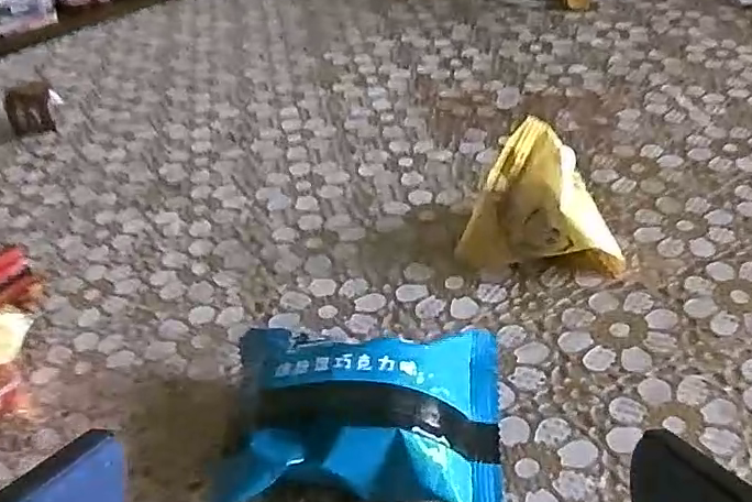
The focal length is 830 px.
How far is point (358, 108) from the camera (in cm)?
43.7
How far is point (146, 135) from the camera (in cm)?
45.2
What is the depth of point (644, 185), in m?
0.346
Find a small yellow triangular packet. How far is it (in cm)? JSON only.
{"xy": [538, 210], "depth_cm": 29.6}
